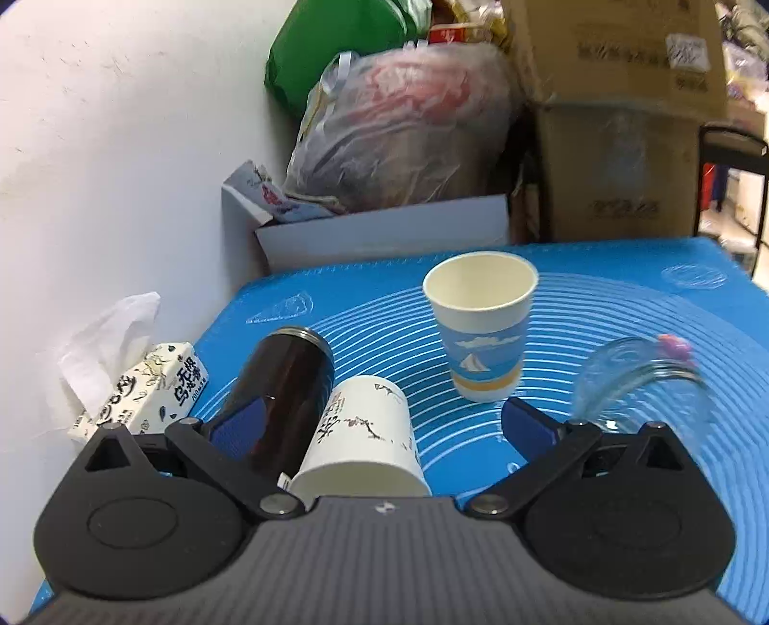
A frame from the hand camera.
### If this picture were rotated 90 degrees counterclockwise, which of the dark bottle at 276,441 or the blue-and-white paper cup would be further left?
The blue-and-white paper cup

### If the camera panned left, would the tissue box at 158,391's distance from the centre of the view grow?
No

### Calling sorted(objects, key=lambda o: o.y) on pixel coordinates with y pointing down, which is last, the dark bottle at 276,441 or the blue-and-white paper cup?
The dark bottle

